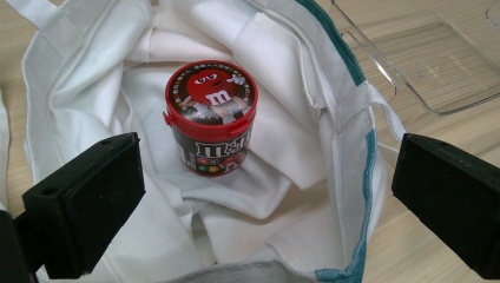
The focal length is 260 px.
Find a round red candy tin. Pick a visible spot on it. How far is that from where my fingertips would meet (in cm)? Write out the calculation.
Where the fingertips would meet: pixel (272, 146), depth ≈ 11.2 cm
Round red candy tin: pixel (210, 91), depth ≈ 17.5 cm
Forward = object depth - fingertip depth = 17.5 - 11.2 = 6.3 cm
Right of the fingertips ≈ -3.7 cm
Down from the fingertips ≈ -3.6 cm
Total distance = sqrt(forward^2 + right^2 + down^2) = sqrt(6.3^2 + (-3.7)^2 + (-3.6)^2) = 8.1 cm
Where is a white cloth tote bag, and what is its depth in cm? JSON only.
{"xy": [272, 222], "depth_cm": 21.1}
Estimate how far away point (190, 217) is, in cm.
17.9
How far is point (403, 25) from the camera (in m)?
0.382
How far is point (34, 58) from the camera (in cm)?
17.2
